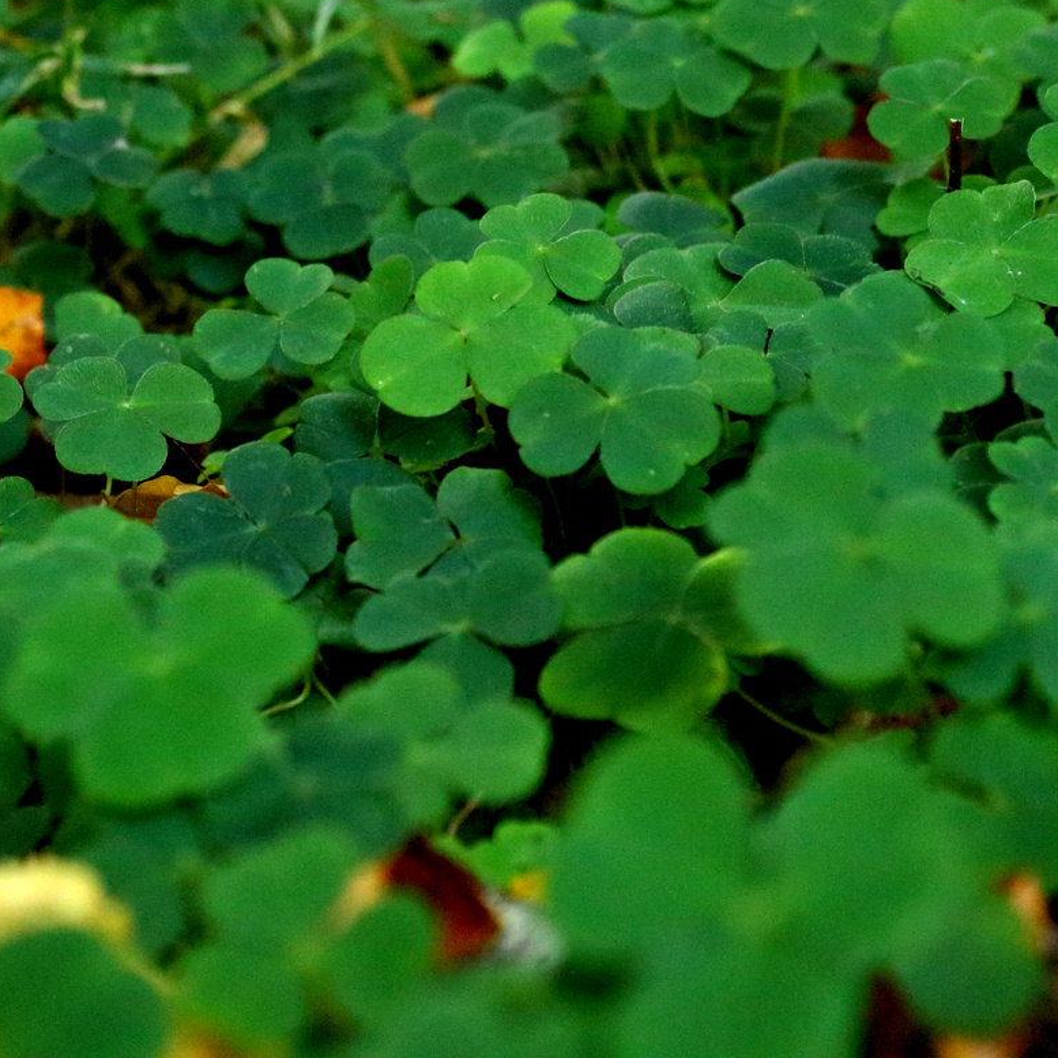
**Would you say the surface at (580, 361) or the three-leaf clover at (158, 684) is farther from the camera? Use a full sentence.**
Comparing the three-leaf clover at (158, 684) and the surface at (580, 361), the more distant object is the surface at (580, 361).

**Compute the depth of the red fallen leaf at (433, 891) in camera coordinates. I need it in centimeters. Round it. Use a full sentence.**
Seen from the camera, the red fallen leaf at (433, 891) lies at a depth of 19cm.

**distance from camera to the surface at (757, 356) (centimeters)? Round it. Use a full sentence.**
From the lens, the surface at (757, 356) is about 23cm away.

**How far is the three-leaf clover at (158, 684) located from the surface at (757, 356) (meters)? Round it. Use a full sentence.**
The vector from the three-leaf clover at (158, 684) to the surface at (757, 356) has a length of 0.08m.

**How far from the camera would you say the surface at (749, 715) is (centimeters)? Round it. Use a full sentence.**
The distance from the camera to the surface at (749, 715) is 22cm.

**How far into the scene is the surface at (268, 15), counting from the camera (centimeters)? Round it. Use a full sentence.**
In this image, the depth of the surface at (268, 15) is roughly 33cm.

